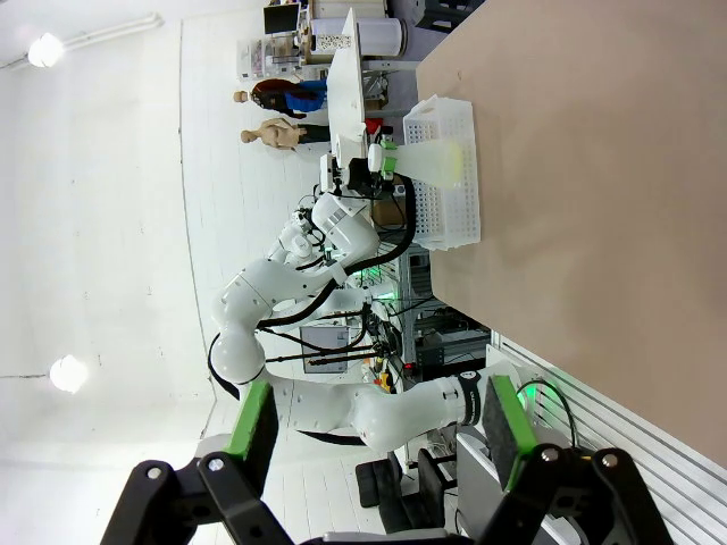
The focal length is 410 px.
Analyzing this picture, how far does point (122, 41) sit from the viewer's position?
3.80 metres

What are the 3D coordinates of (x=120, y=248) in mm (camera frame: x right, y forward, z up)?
(-2879, 4187, 359)

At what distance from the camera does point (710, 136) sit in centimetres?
25.6

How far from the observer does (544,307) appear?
22.38 inches

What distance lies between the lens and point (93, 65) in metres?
3.75

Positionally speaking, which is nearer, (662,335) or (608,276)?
(662,335)

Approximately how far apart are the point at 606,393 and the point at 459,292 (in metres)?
0.46

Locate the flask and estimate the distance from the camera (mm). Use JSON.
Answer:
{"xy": [437, 159], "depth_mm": 722}

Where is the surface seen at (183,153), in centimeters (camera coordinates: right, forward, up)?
(-212.2, 425.3, 143.8)

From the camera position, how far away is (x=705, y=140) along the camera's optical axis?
0.860 feet

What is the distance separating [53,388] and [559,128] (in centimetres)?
586.5

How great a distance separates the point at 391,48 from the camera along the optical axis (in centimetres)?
341.2

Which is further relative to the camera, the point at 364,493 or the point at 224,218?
the point at 224,218

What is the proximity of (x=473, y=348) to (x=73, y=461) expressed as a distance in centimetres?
426.4

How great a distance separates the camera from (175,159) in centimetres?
423.6

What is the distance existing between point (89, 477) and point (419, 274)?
389.4 centimetres

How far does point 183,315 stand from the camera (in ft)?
14.80

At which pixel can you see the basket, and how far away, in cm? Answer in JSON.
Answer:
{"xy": [453, 217], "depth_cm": 72.8}

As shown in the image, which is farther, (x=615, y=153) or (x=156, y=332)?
(x=156, y=332)
